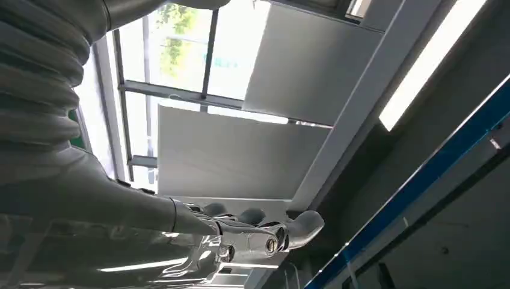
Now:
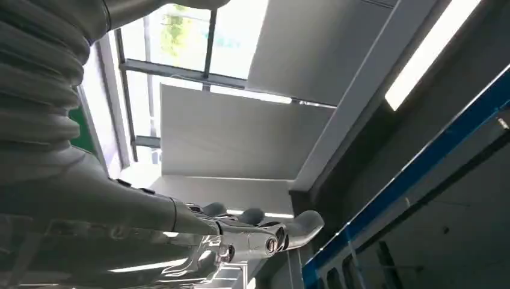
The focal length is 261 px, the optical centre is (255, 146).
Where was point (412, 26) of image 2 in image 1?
[403, 49]
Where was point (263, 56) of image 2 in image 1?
[260, 78]
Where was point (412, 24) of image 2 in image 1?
[403, 48]
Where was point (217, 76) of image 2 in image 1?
[214, 97]
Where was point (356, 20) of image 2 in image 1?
[349, 44]
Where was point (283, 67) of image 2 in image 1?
[279, 88]
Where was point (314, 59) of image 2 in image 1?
[310, 80]
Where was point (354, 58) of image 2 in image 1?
[348, 80]
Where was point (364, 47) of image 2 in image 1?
[358, 69]
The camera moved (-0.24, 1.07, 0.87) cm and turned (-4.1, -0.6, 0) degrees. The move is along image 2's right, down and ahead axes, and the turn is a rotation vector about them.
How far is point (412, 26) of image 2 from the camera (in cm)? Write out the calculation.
Same point in image 1: (403, 49)
Lens distortion: small
With the camera's turn undone = (403, 49) rotated by (4.1, 0.6, 0) degrees = (411, 26)
Shift in x = 411 - 412 = -1 px, too small to triangulate
Depth ≈ 212.7 cm
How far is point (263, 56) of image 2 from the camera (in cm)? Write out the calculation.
Same point in image 1: (260, 78)
Lens distortion: small
With the camera's turn undone = (260, 78) rotated by (4.1, 0.6, 0) degrees = (263, 58)
Shift in y = 58 - 56 = 2 px, too small to triangulate
Depth ≈ 247.0 cm
